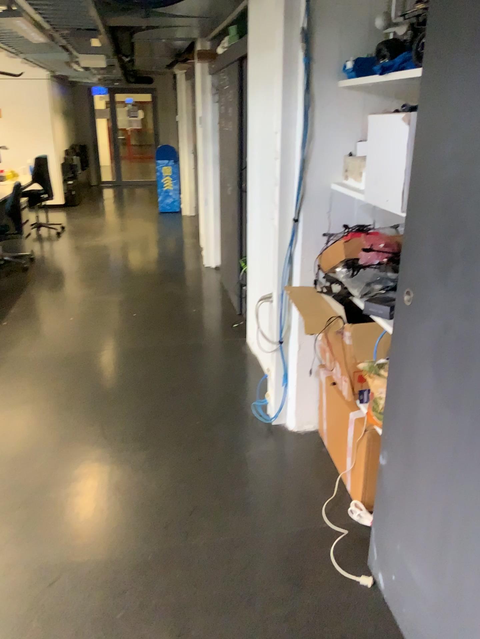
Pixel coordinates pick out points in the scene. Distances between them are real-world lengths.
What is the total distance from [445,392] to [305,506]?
111cm

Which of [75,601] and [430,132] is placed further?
[75,601]

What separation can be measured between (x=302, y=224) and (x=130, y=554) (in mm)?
1533

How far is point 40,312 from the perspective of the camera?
14.4ft

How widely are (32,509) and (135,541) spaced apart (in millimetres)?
490

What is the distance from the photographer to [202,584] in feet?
6.08

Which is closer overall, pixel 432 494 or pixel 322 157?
pixel 432 494

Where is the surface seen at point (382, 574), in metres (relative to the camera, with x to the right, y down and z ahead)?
(0.47, 0.86, 1.74)

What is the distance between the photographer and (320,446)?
2.64 meters

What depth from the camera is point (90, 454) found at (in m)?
2.57

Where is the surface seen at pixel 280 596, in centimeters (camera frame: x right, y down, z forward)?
(14, 97, 181)

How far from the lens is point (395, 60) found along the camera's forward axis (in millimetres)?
1727

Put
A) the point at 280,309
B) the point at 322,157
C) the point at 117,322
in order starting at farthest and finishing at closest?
the point at 117,322 → the point at 280,309 → the point at 322,157

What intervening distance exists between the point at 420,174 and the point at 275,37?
1.21 metres

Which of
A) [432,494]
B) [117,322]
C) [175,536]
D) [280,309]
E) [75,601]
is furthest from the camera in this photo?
[117,322]

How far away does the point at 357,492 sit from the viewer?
213cm

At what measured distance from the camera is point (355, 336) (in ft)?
6.61

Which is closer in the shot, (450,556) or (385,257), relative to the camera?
(450,556)

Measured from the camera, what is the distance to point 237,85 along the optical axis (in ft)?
12.0

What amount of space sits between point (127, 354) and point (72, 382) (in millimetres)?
477

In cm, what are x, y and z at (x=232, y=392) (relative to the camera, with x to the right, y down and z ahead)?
(-4, 47, 314)

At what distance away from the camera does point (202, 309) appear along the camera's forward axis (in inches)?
177

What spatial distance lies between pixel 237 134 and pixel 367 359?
242cm
